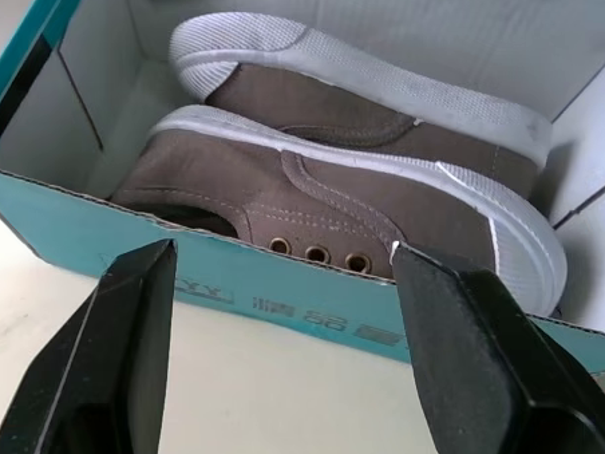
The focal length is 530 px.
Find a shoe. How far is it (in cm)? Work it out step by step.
Pixel: (225, 174)
Edge pixels: (142, 156), (564, 256)
Size in the image = √((564 − 142)² + (256 − 156)²) = 434 px
Actual size ≈ 14.9 cm
Distance from the camera = focal length × actual size ÷ size in the image = 530 × 14.9 ÷ 434 = 18.2 cm
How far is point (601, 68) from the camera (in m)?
0.194
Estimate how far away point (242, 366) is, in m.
0.213
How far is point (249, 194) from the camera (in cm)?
18.8
